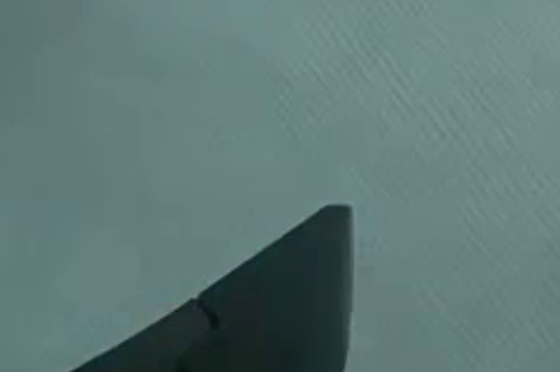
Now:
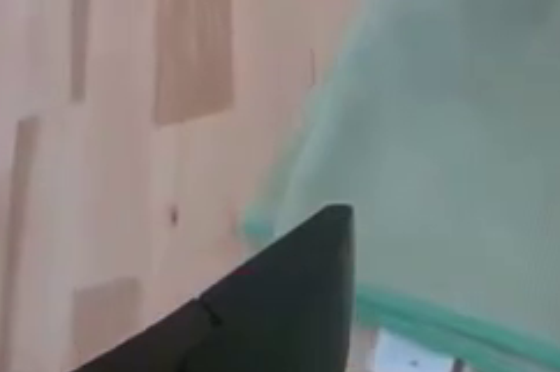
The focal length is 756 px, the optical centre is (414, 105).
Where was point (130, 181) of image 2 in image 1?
out of view
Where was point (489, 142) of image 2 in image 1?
[186, 115]
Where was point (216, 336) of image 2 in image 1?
on the gripper
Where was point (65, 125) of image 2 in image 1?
out of view
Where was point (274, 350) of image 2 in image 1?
on the gripper
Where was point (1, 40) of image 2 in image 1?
out of view
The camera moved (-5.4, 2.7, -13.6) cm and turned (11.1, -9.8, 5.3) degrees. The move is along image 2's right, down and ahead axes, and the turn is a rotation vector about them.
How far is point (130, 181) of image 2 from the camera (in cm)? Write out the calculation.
In image 1: out of view, so can't triangulate
Depth ≈ 37.2 cm
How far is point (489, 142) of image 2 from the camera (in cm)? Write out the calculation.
In image 1: (186, 115)
Lens distortion: small
Without the rotation = (186, 115) rotated by (-11.1, 9.8, -5.3) degrees = (327, 276)
Shift in x = 327 - 489 = -162 px
Pixels from centre = 327 - 414 = -87 px
Depth = (focal length · move right - pixels from centre · move ahead) / shift = (756 · (-5.4) - (-87) · (-13.6)) / (-162) = (-4082.4 - 1183.2) / (-162) = -5265.6 / (-162) = 32.5 cm
